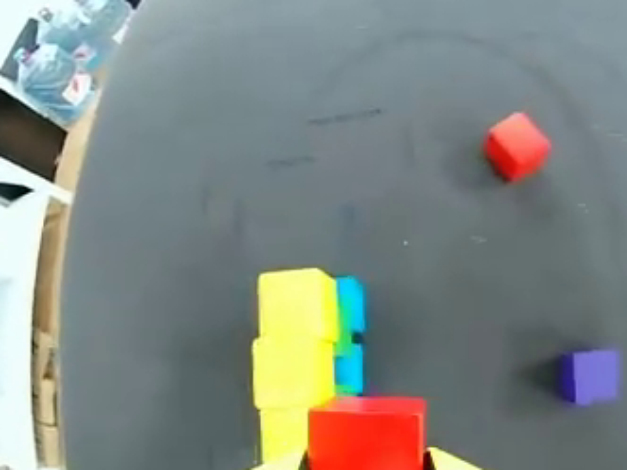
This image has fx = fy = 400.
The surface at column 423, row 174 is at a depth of 27.0 cm.
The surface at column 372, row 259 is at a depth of 26.2 cm.
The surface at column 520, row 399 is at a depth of 20.6 cm.
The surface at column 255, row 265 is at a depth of 28.6 cm.
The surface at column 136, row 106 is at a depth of 39.1 cm.
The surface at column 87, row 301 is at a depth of 33.0 cm.
